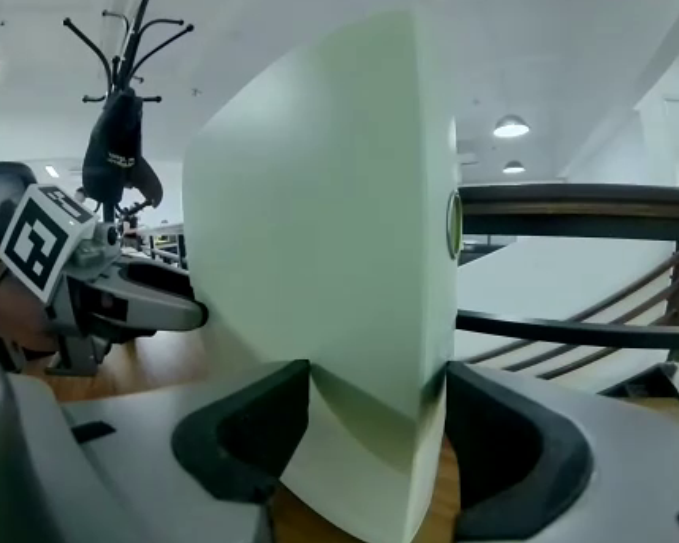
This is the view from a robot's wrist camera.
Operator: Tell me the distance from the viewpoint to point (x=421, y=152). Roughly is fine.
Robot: About 66 mm.
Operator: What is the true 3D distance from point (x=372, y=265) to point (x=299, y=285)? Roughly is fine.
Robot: About 38 mm.
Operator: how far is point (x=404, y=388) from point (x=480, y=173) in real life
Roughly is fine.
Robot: About 6837 mm.
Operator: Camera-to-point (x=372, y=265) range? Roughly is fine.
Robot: About 82 mm.
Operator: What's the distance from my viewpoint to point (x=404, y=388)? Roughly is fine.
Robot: About 83 mm.
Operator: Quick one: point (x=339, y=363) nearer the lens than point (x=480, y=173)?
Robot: Yes.
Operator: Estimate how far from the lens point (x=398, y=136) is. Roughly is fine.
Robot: About 68 mm.
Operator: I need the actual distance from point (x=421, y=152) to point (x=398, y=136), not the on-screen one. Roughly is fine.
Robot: About 10 mm.
